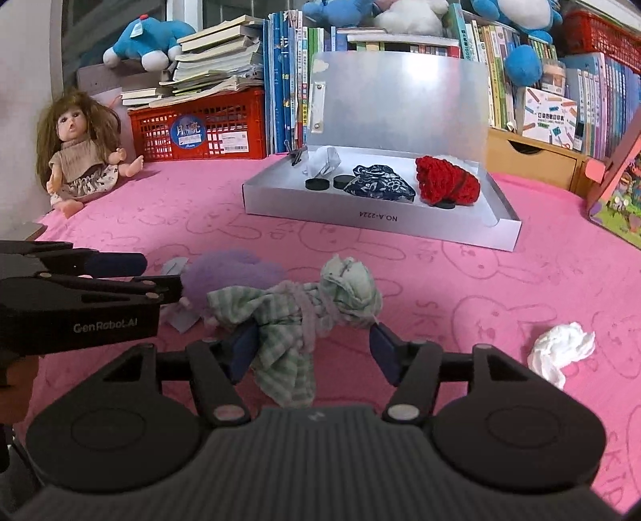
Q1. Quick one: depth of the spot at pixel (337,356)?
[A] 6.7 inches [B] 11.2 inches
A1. [A]

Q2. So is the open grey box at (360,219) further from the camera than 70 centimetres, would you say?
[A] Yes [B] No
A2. [B]

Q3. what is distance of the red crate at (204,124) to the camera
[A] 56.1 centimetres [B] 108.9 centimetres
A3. [A]

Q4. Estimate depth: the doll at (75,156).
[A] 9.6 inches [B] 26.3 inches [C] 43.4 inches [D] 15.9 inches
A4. [D]

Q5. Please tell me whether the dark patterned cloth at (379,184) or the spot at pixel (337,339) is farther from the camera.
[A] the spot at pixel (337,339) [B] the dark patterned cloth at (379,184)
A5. [B]

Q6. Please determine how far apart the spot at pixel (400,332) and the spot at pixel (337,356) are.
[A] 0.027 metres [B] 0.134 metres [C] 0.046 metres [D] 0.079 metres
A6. [C]

